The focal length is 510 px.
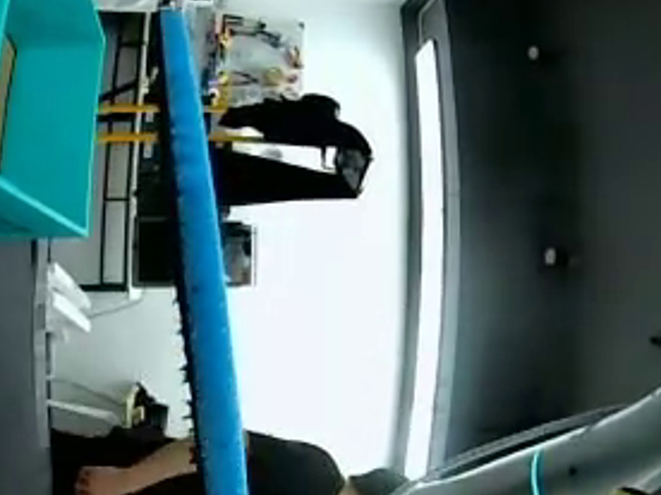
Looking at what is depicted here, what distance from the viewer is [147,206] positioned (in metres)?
2.58

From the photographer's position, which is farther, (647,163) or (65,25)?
(647,163)

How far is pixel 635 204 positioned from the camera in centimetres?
250.0

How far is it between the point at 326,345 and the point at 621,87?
8.278 feet

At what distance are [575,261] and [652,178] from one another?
806 millimetres

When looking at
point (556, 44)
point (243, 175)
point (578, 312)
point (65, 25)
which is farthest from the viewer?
point (556, 44)

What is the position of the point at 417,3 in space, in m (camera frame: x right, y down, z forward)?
(0.747, -1.957, 3.660)

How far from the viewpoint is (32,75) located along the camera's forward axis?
601 mm

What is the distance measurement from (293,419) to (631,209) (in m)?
2.46

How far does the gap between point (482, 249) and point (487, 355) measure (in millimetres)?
684

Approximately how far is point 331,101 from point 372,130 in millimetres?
856

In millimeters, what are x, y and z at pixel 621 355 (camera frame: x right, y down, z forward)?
(1677, 498, 2500)

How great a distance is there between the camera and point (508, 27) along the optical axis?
350.1 centimetres

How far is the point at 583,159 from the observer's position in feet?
9.65

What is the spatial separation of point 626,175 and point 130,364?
10.386ft

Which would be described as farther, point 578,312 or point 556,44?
point 556,44

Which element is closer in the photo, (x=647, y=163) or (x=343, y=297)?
(x=647, y=163)

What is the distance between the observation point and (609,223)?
2709mm

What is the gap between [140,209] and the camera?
255.5 cm

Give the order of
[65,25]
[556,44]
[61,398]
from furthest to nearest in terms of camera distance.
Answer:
1. [556,44]
2. [61,398]
3. [65,25]

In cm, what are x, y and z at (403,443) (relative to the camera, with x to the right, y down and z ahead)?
(53.3, 131.6, 327.1)

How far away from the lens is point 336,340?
324.7cm

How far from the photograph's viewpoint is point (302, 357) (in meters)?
3.16
